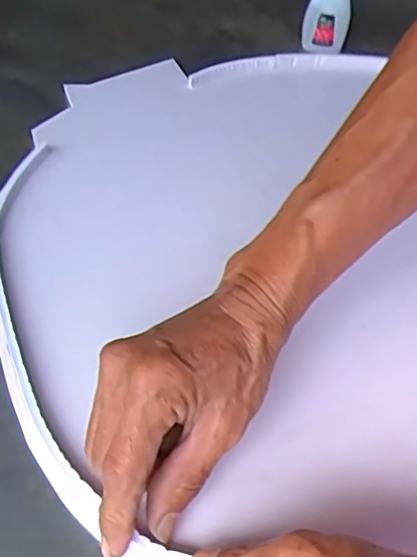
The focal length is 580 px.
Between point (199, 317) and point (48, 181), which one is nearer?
point (199, 317)

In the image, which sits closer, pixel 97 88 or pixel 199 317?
pixel 199 317

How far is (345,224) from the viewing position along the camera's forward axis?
0.292 meters

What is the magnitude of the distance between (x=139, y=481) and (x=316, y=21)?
53.1cm

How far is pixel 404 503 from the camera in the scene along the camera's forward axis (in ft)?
0.982

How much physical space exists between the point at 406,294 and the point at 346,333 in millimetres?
60

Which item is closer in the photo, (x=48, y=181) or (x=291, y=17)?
(x=48, y=181)

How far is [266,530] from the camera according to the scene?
0.931ft

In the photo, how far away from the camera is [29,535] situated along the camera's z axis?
28.0cm

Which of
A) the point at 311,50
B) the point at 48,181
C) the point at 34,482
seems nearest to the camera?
the point at 34,482

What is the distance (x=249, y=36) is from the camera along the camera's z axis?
2.227ft

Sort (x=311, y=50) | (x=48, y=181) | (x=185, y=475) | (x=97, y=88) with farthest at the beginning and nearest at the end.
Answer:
(x=311, y=50) > (x=97, y=88) > (x=48, y=181) > (x=185, y=475)

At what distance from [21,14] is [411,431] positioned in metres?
0.617

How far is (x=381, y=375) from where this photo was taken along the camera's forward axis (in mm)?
358

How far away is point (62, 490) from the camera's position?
29.3 cm

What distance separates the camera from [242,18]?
0.703 metres

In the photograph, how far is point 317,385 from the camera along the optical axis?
34.4 cm

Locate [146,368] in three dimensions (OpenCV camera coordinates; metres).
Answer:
(-0.027, 0.039, 0.248)

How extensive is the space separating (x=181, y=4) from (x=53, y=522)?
0.615 meters

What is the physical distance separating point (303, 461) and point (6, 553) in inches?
6.41

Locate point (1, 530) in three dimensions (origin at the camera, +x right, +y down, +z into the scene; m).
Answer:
(-0.106, 0.129, 0.280)

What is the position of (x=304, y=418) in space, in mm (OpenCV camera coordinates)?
(56, 81, 328)

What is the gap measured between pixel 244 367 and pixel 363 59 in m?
0.455
